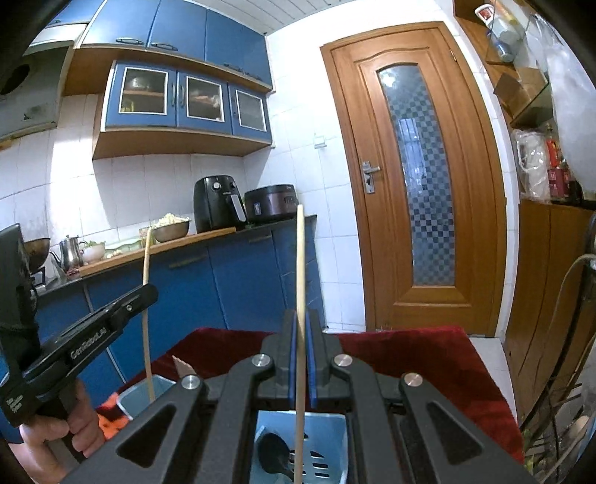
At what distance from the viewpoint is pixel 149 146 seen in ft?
2.869

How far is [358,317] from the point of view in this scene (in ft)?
4.683

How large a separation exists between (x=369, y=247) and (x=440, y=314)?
58.3cm

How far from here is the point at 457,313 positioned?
1043mm

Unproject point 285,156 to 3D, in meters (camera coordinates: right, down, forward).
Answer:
(-0.089, -0.670, 1.388)

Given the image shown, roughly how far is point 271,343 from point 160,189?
4.236 feet

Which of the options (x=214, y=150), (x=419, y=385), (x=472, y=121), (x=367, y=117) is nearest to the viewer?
(x=419, y=385)

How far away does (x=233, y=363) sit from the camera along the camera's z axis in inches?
13.85

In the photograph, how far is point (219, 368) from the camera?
33.7 centimetres

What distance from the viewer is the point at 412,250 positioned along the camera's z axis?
1137 millimetres

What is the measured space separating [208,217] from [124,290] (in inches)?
22.83

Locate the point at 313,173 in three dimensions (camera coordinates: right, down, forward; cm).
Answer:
(8.7, -51.9, 132.7)

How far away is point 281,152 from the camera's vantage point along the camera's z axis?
1394 mm

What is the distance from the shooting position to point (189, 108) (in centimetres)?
84.7

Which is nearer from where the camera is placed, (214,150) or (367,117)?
(367,117)

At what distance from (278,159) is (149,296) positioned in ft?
4.687

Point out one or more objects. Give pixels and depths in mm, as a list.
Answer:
- black spoon (273, 452): 123 mm
- fork (183, 366): 148 mm
- dark red cloth (428, 357): 272 mm

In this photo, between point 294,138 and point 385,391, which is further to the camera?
point 294,138
